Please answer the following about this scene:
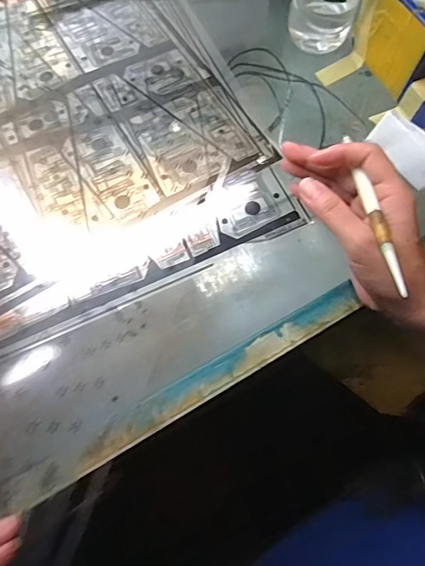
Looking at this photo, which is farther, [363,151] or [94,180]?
[94,180]

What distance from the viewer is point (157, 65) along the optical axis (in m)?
0.392

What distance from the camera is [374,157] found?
27.1cm

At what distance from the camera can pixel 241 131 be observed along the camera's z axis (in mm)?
366

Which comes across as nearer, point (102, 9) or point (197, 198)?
point (197, 198)

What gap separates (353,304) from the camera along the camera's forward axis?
32.4 centimetres

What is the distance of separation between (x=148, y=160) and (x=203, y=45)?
15.2cm

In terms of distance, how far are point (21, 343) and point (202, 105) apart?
255 millimetres

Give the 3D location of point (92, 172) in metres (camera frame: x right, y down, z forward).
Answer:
(-0.106, -0.100, 0.356)

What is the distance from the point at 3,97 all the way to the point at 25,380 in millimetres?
271

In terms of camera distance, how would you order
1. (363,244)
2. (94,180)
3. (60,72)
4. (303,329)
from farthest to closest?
1. (60,72)
2. (94,180)
3. (303,329)
4. (363,244)

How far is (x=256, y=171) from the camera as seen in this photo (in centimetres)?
35.3

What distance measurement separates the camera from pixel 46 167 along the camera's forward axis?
0.359 m

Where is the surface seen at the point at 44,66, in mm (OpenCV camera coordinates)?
(-170, -221, 395)

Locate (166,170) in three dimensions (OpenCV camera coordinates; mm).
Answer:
(-40, -101, 354)

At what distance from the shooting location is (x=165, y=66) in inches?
15.43

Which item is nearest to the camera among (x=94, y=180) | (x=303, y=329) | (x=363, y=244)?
(x=363, y=244)

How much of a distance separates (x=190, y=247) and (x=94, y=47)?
9.85 inches

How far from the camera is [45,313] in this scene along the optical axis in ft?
1.047

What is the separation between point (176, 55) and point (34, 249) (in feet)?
0.788

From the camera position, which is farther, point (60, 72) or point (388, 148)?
point (60, 72)

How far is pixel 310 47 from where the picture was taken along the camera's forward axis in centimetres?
40.0

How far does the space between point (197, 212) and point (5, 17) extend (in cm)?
32.2
